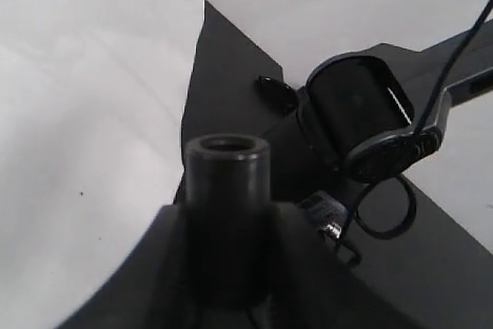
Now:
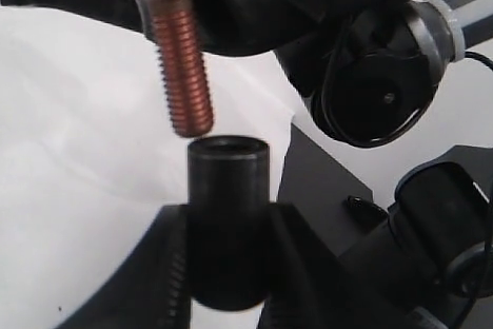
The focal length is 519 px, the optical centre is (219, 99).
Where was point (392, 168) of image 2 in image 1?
[301, 49]
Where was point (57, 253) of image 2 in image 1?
out of view
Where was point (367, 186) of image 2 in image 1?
[277, 62]
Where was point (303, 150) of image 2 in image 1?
[217, 30]
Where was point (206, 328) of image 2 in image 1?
[115, 234]
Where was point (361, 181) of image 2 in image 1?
[272, 58]
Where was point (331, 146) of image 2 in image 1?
[243, 26]
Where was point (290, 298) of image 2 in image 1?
on the gripper
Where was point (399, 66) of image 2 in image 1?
moved
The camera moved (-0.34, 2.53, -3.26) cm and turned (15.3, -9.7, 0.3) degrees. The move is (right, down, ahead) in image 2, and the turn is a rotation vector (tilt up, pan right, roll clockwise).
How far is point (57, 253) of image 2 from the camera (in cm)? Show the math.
Same point in image 1: out of view, so can't triangulate
Depth ≈ 30.8 cm
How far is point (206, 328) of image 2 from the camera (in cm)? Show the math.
Same point in image 1: (115, 234)
Lens distortion: small
Without the rotation = (115, 234) rotated by (-15.3, 9.7, -0.3) degrees = (199, 393)
Parallax in y = 393 - 328 = 65 px
Pixels from centre = 393 - 99 = 294 px
Depth = (focal length × move down - pixels from centre × move ahead) / parallax = (519 × 2.53 - 294 × (-3.26)) / 65 = (1313.07 - (-958.44)) / 65 = 2271.51 / 65 = 34.9 cm
